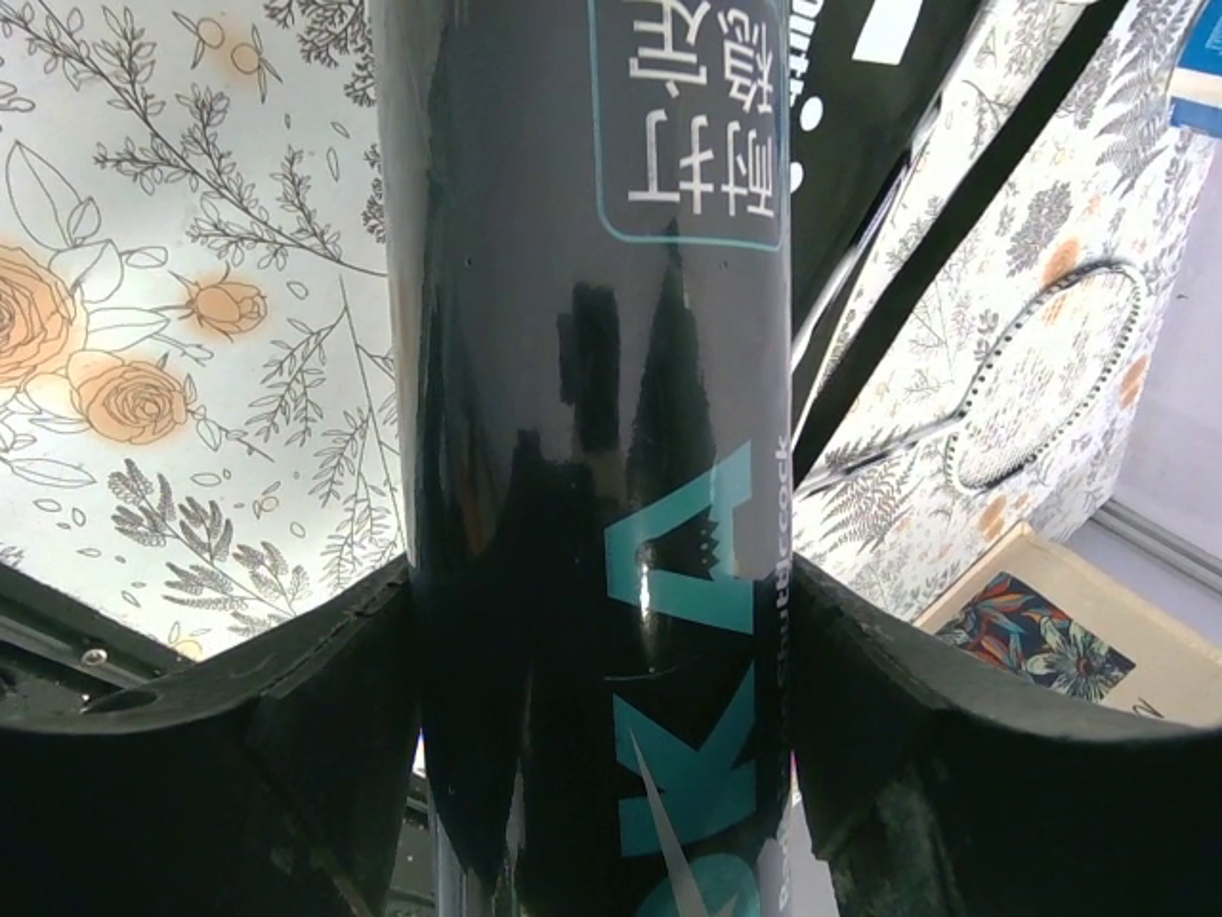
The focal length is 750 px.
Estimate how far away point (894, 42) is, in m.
0.290
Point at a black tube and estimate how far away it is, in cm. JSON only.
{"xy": [592, 297], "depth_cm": 9.7}
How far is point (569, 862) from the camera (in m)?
0.104
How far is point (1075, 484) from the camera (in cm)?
79.8
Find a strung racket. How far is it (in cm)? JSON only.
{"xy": [1045, 371], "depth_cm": 58.9}
